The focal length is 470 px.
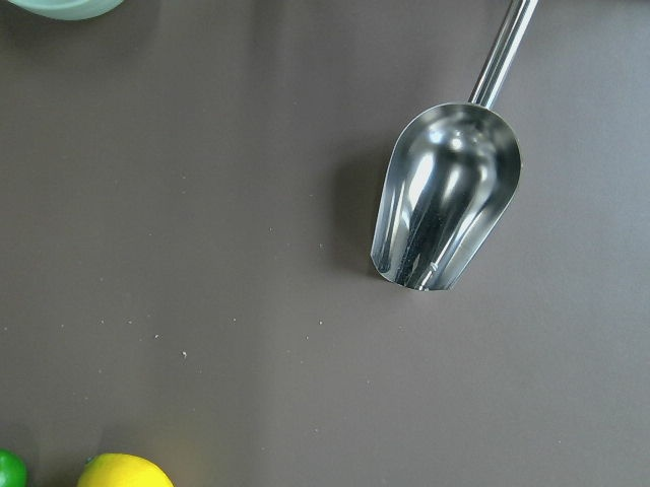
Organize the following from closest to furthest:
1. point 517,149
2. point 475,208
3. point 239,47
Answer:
1. point 517,149
2. point 475,208
3. point 239,47

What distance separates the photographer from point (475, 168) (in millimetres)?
366

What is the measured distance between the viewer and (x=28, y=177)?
0.386 m

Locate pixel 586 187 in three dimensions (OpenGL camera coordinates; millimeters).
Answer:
(215, 45, -388)

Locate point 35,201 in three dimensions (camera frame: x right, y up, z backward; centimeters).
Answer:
(-23.9, 3.3, -38.5)

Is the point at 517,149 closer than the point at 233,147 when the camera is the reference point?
Yes

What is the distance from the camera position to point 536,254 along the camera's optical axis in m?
0.387

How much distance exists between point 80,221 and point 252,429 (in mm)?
221

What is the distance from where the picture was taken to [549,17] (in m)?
0.393

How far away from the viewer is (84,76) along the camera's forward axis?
389 millimetres

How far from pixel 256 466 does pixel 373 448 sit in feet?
0.314

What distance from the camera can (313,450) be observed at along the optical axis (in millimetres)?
381

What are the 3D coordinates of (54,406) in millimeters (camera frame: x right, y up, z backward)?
(-221, -134, -380)

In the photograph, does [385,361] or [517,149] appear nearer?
[517,149]

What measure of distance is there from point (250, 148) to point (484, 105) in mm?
186

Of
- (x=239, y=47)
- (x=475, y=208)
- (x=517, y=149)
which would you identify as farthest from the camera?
(x=239, y=47)

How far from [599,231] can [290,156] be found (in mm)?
262

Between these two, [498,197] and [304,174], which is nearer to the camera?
[498,197]

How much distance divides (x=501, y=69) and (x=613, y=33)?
0.135 meters

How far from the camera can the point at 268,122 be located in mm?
389

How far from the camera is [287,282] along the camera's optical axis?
38.5 cm

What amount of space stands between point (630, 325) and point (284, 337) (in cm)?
28.4

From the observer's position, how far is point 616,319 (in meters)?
0.385
